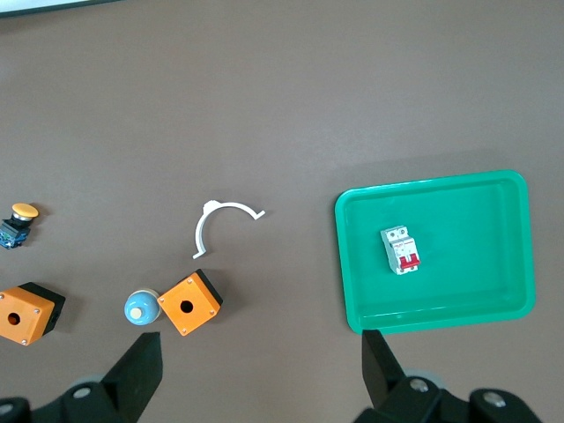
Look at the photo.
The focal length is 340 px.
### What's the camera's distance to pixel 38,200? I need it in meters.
0.624 meters

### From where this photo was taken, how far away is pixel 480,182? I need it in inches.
23.4 inches

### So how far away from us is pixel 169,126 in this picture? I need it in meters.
0.608 meters

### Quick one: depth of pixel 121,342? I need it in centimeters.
64.2 centimeters

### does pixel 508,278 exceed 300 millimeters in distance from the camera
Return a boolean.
true

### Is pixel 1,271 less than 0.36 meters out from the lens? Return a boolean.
false

